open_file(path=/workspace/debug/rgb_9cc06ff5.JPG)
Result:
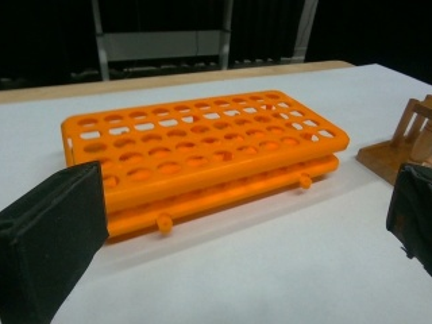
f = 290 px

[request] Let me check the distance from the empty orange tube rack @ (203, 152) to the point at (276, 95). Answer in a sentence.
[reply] I get 0.155 m.
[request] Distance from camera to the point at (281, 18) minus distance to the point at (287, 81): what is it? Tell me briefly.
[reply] by 1.948 m
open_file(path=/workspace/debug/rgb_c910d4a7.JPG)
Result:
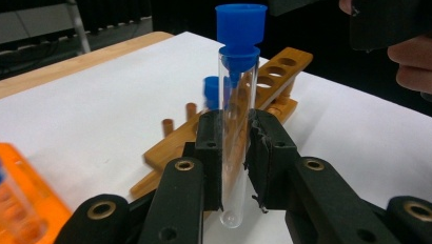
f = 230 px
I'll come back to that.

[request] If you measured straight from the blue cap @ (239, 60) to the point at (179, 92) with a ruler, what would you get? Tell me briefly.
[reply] ~0.298 m
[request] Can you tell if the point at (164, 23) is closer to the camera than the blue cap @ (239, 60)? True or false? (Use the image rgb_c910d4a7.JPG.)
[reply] false
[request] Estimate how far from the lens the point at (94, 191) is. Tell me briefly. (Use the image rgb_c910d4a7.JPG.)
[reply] 0.216 m or so.
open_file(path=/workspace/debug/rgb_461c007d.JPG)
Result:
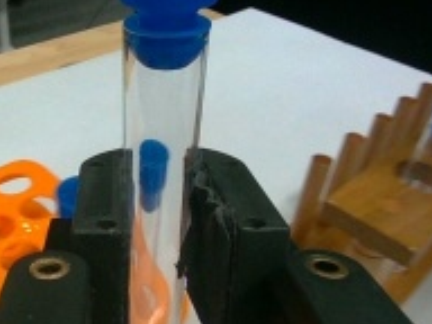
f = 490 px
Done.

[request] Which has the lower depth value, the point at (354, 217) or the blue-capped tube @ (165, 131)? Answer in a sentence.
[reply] The blue-capped tube @ (165, 131) is closer to the camera.
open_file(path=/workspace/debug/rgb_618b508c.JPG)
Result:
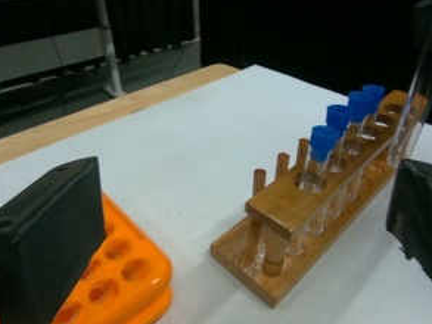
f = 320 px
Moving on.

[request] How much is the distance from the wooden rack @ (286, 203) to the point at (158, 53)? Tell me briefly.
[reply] About 2.513 m apart.
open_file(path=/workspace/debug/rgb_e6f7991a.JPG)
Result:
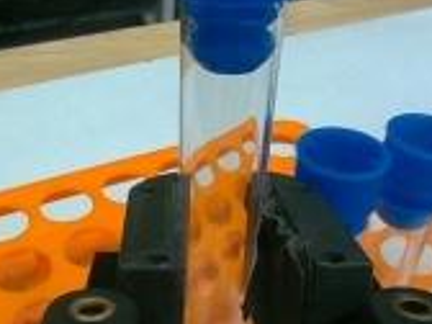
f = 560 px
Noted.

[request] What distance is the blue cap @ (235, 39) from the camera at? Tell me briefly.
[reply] 0.067 m from the camera.
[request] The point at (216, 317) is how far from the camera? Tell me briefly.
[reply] 0.086 m from the camera.
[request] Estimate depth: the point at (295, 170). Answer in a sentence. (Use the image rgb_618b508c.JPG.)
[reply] The point at (295, 170) sits about 0.228 m away.
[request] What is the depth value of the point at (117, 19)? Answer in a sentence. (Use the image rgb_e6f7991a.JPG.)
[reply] I'd say 1.992 m.
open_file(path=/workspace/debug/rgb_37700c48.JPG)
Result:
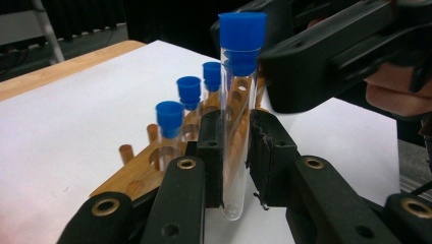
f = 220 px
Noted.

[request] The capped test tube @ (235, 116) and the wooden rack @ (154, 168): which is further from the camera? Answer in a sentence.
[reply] The wooden rack sits farther back.
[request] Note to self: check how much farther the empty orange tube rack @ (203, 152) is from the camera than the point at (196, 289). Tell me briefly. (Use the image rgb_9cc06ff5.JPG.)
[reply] By about 0.047 m.
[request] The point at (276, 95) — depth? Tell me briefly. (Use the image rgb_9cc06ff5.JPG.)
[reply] Roughly 0.350 m.
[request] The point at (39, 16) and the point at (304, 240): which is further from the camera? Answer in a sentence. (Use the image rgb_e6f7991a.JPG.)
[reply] The point at (39, 16) is deeper.
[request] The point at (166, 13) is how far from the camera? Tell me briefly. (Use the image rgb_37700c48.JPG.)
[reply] Estimated at 1.187 m.
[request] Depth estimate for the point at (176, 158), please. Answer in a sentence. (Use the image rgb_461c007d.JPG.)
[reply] I'd estimate 0.076 m.
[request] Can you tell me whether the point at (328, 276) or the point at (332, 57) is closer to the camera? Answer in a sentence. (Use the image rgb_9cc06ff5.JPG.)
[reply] The point at (328, 276) is closer.
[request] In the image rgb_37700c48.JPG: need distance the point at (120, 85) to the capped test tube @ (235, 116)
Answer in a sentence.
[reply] I'd say 0.338 m.
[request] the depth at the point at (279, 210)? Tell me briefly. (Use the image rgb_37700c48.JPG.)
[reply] Roughly 0.218 m.
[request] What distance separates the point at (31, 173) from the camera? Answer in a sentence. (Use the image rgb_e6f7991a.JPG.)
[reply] The point at (31, 173) sits about 0.273 m away.
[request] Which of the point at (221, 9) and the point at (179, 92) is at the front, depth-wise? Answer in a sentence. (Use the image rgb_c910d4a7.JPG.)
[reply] The point at (221, 9) is closer to the camera.
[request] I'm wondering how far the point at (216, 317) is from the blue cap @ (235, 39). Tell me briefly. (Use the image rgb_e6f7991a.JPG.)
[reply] About 0.043 m, straight-line.
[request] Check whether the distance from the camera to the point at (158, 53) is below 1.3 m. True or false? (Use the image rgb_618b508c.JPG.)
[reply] false
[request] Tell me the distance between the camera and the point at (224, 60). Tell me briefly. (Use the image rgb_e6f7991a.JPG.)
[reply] 0.068 m from the camera.
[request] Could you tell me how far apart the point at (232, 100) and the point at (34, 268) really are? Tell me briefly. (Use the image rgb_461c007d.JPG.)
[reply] 0.372 m
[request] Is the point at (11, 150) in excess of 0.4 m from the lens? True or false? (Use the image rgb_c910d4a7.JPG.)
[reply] false
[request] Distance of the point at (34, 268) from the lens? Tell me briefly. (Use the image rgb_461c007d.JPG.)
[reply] Somewhere near 0.068 m.
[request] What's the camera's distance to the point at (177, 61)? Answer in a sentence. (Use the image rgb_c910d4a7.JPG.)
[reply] That's 0.435 m.
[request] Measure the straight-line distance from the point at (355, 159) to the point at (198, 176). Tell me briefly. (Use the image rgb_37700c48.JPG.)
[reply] Straight line: 0.284 m.
